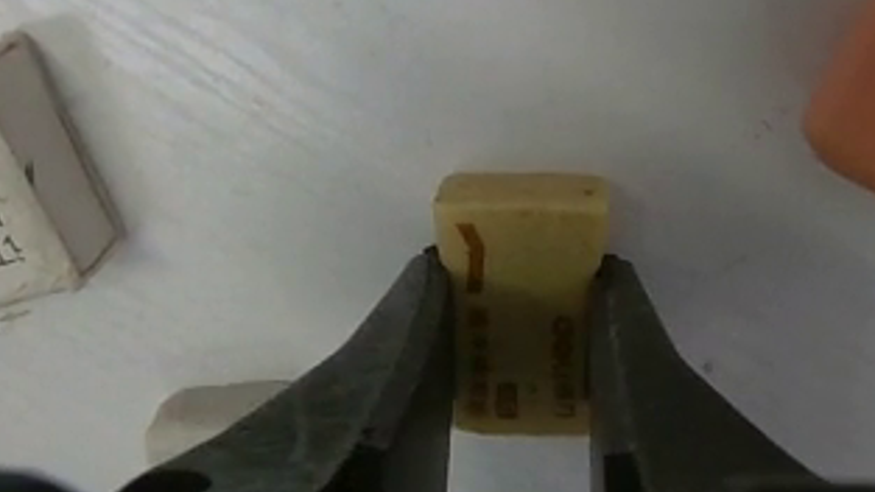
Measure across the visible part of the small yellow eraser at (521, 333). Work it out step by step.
True size ≈ 3.5 cm
Opposite edges: (521, 174), (521, 434)
Size in pixels = 434 − 174 = 260 px
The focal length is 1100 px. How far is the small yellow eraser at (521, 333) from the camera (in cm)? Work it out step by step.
Distance = focal length × true size ÷ size in pixels = 1100 × 3.5 ÷ 260 = 14.8 cm
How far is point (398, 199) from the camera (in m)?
0.147
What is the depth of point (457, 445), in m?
0.160
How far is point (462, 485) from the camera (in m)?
0.163
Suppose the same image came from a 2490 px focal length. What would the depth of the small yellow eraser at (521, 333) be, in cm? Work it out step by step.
Distance = focal length × true size ÷ size in pixels = 2490 × 3.5 ÷ 260 = 33.5 cm
